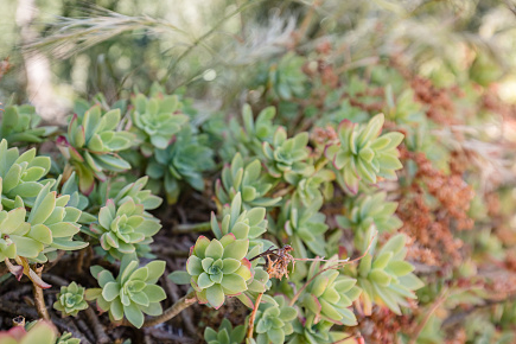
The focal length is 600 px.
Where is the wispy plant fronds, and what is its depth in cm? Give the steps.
Pixel: (101, 31)
Edges: (27, 46), (188, 32)
Size in the image = sqrt((188 - 27)**2 + (46 - 32)**2) = 162 px
True size ~ 13.4 cm
Depth = focal length * true size / size in the image = 600 * 13.4 / 162 = 49.6 cm
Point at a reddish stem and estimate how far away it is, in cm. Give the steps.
Pixel: (254, 316)
Edges: (248, 337), (261, 293)
Size in the image = sqrt((261 - 248)**2 + (337 - 293)**2) = 46 px
True size ~ 3.1 cm
Depth = focal length * true size / size in the image = 600 * 3.1 / 46 = 40.4 cm
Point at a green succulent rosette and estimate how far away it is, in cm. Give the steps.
Pixel: (95, 146)
Edges: (83, 192), (100, 106)
Size in the image = sqrt((100 - 83)**2 + (192 - 106)**2) = 88 px
True size ~ 6.4 cm
Depth = focal length * true size / size in the image = 600 * 6.4 / 88 = 43.6 cm
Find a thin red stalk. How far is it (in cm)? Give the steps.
Pixel: (325, 269)
Edges: (290, 301), (376, 234)
Size in the image = sqrt((376 - 290)**2 + (301 - 234)**2) = 109 px
True size ~ 7.9 cm
Depth = focal length * true size / size in the image = 600 * 7.9 / 109 = 43.5 cm
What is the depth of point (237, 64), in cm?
63.0
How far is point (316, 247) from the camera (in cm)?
46.8
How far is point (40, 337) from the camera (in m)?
0.30
